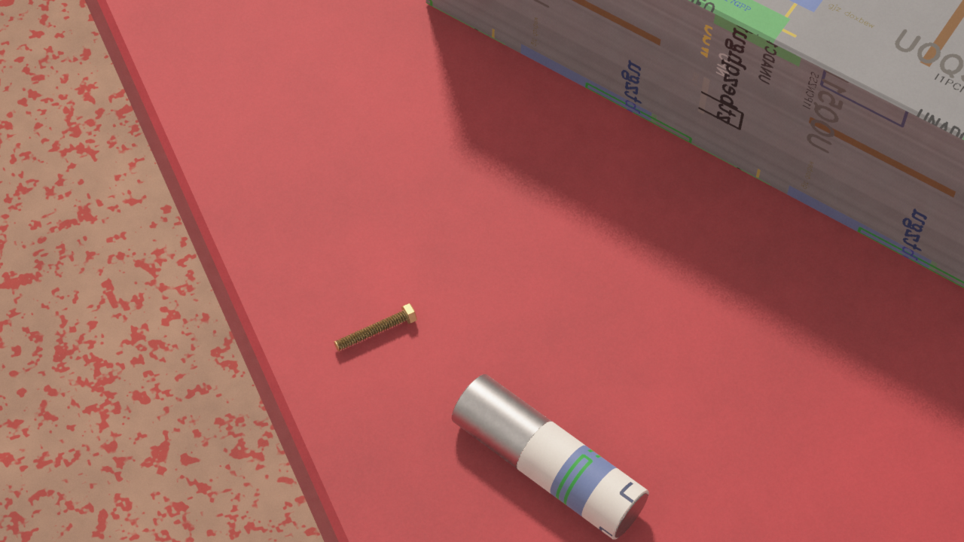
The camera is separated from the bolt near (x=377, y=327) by 20.4 inches.
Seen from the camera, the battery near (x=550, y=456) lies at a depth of 19.2 inches.
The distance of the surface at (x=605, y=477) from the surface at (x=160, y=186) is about 47.8 inches.
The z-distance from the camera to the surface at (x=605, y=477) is 19.1 inches.
